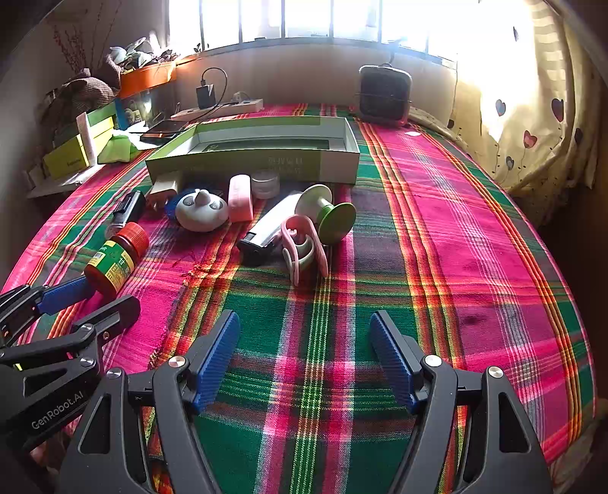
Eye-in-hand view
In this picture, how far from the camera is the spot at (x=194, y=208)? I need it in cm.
Roughly 16.7 cm

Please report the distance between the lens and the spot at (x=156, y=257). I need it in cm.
Roughly 15.8 cm

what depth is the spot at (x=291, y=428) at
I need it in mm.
Roughly 84 mm

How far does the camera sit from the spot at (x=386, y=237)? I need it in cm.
Roughly 17.1 cm

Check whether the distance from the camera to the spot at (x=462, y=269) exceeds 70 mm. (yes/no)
Yes

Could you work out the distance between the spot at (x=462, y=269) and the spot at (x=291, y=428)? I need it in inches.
Roughly 6.2 in

